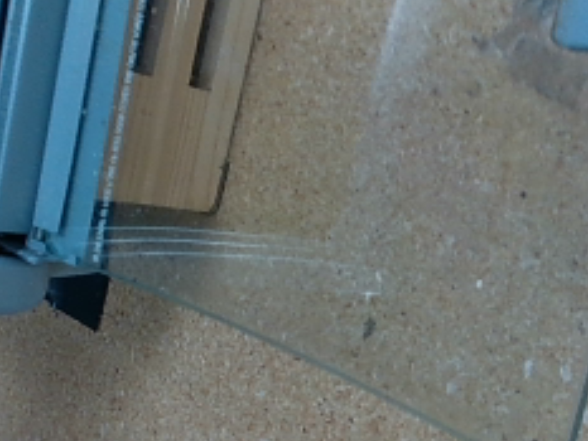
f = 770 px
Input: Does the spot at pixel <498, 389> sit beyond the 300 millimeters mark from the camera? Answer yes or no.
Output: no
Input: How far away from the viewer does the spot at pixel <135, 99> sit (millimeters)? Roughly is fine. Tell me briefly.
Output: Estimated at 257 millimeters.
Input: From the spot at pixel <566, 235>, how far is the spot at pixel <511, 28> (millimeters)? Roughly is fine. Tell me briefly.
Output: roughly 59 millimeters
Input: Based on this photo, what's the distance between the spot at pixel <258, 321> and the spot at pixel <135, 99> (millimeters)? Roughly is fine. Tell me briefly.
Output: It comes to 87 millimeters.
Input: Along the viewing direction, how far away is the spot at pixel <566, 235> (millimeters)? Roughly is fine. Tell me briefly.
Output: I'd estimate 197 millimeters.
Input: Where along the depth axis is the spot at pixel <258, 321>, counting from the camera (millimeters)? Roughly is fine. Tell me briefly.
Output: Estimated at 270 millimeters.
